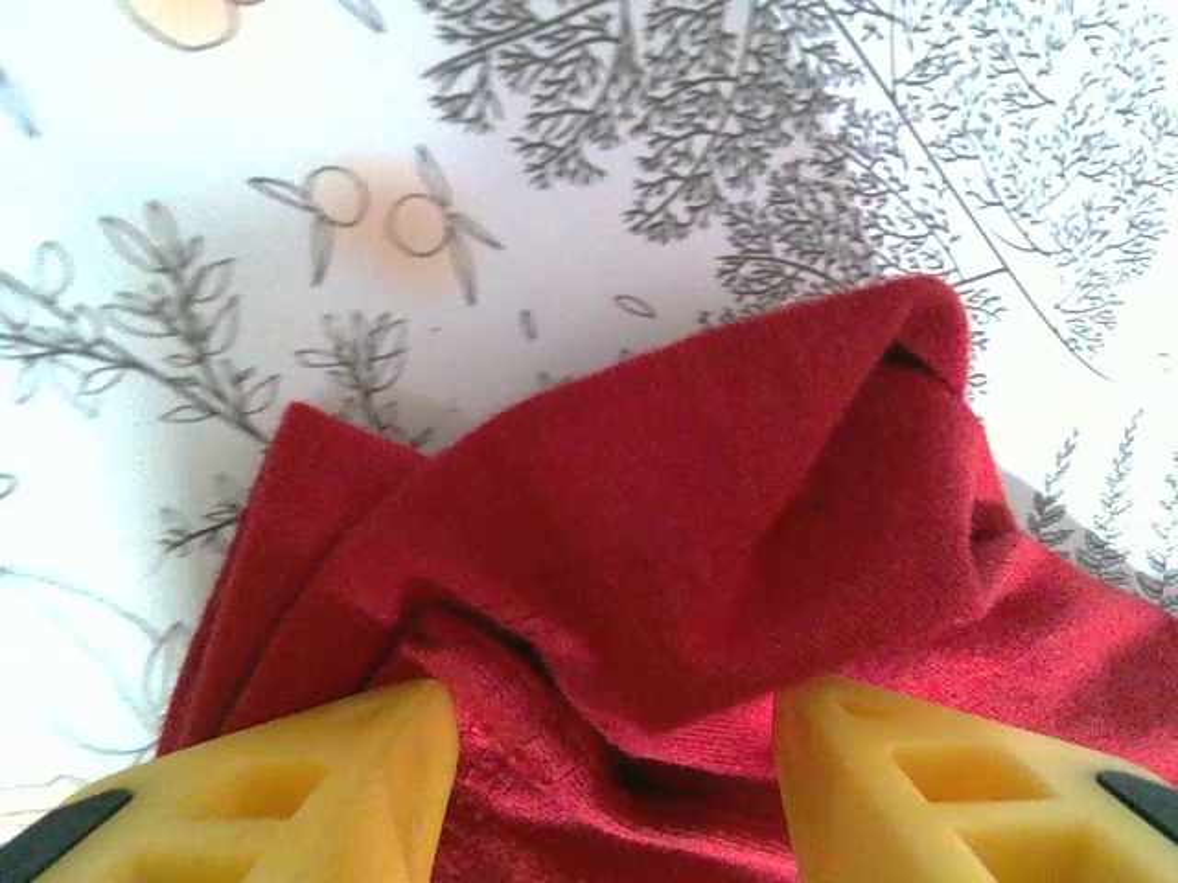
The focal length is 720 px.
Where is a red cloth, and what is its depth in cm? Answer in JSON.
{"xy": [742, 514], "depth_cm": 9.0}
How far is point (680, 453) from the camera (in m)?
0.087
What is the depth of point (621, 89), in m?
0.086
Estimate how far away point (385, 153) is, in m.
0.078
